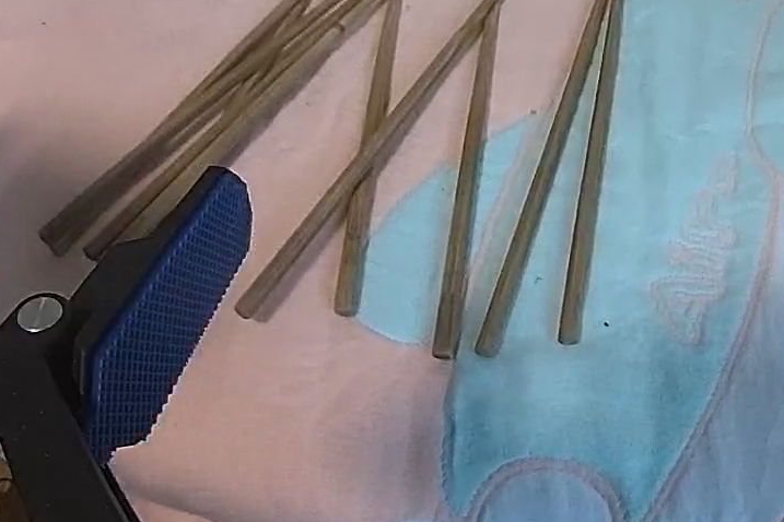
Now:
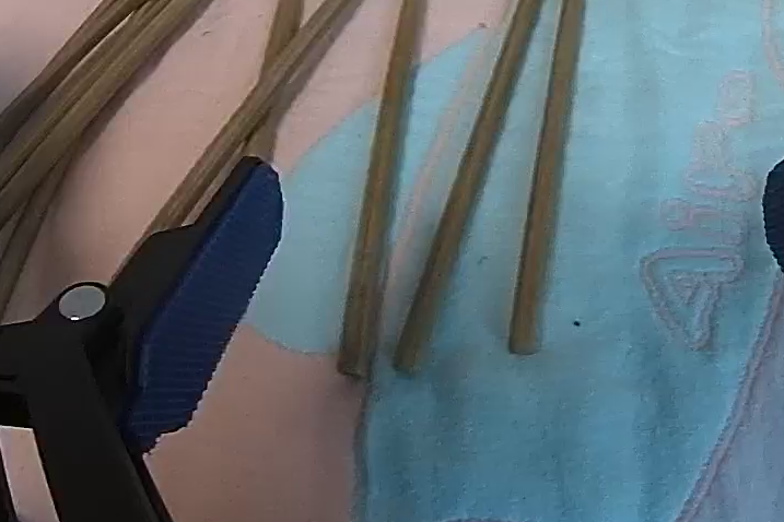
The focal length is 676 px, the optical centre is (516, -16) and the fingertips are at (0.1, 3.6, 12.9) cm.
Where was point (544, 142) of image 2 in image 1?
[583, 198]
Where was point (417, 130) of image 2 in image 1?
[485, 187]
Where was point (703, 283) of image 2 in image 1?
[696, 301]
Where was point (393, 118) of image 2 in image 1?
[469, 176]
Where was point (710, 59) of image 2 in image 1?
[705, 144]
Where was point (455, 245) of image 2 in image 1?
[519, 268]
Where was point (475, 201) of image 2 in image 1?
[532, 237]
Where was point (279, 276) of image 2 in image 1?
[382, 289]
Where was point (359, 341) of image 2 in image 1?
[449, 333]
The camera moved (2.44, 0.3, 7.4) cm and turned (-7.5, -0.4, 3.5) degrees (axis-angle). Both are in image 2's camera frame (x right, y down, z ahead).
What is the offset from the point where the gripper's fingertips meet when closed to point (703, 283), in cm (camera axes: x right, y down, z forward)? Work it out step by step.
In image 1: (696, 301)
Lens distortion: too large to triangulate
Depth ~ 16.0 cm
Right of the camera ~ 4.9 cm
Down from the camera ~ 7.9 cm
Offset = (right, down, depth) - fingertips = (4.9, 7.9, 16.0) - (0.1, 3.6, 12.9) = (4.8, 4.3, 3.1) cm
Between the fingers? no
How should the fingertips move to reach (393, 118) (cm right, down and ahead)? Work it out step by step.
In image 1: (469, 176)
Lens distortion: small
With the camera's turn undone = (469, 176) rotated by (7.5, 0.4, -3.5) degrees = (484, 86)
Shift in x = 484 - 393 = 91 px
Pixels from centre = 484 - 516 = -32 px
Depth = (focal length * move right - pixels from centre * move ahead) / shift = (676 * 2.44 - (-32) * 7.4) / 91 = (1649.44 - (-236.8)) / 91 = 1886.24 / 91 = 20.7 cm
Right of the camera = (x - centre x) * depth / focal length = (393 - 516) * 20.7 / 676 = -3.8 cm
Down from the camera = (y - centre y) * depth / focal length = (118 - (-16)) * 20.7 / 676 = 4.1 cm
Offset = (right, down, depth) - fingertips = (-3.8, 4.1, 20.7) - (0.1, 3.6, 12.9) = (-3.9, 0.5, 7.8) cm
Between the fingers? no
